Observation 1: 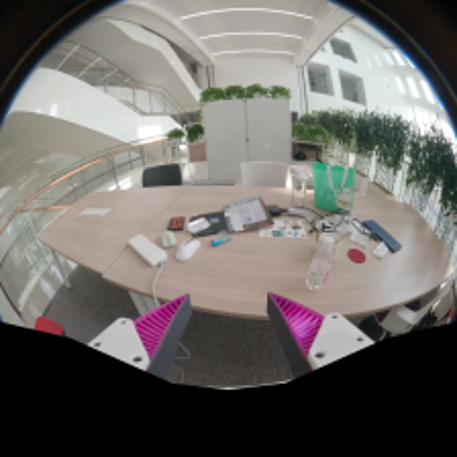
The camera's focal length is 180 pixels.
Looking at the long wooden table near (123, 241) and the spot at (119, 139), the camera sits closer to the long wooden table near (123, 241).
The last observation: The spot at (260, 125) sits 8.8 ft from the camera.
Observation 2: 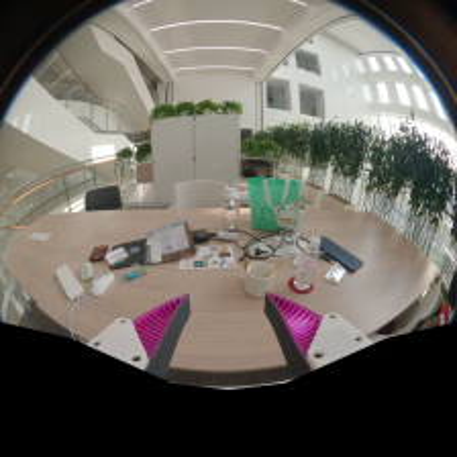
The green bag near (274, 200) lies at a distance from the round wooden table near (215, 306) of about 1.8 ft.
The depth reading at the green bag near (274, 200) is 2.7 ft.
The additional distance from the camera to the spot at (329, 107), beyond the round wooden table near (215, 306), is 13.9 ft.
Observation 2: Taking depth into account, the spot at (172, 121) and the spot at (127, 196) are 7.0 ft apart.
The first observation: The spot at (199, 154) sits 10.5 ft from the camera.
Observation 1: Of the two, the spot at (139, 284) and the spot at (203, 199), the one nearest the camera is the spot at (139, 284).
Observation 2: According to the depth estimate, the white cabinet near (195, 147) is 9.1 ft from the camera.
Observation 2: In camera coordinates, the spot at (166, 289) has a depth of 1.7 ft.
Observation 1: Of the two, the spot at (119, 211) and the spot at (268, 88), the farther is the spot at (268, 88).
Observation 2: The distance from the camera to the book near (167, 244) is 2.4 ft.
